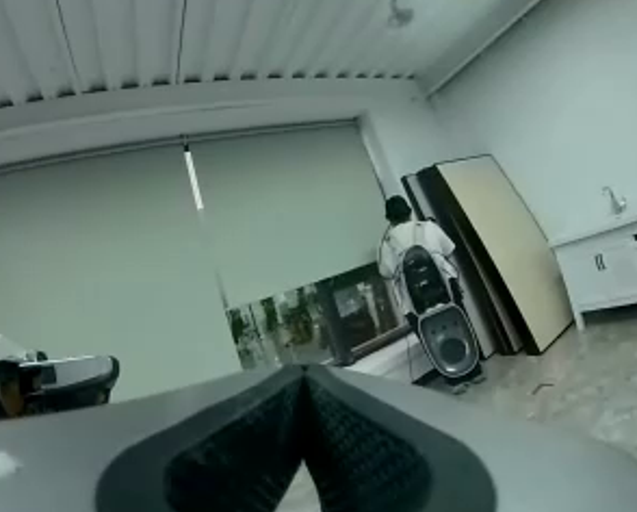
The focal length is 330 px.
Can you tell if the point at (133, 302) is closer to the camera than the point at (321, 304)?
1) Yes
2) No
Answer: 1) Yes
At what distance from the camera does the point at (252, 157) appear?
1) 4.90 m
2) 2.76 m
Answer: 2) 2.76 m
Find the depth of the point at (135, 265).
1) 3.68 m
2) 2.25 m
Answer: 2) 2.25 m
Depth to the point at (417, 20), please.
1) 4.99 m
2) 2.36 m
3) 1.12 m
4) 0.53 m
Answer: 2) 2.36 m
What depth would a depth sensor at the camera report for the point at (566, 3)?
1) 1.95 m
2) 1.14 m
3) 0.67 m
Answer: 1) 1.95 m
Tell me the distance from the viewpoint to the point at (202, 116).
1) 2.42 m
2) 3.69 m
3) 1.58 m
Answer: 1) 2.42 m
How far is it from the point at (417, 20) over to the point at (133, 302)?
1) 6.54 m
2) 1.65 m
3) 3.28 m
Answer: 3) 3.28 m
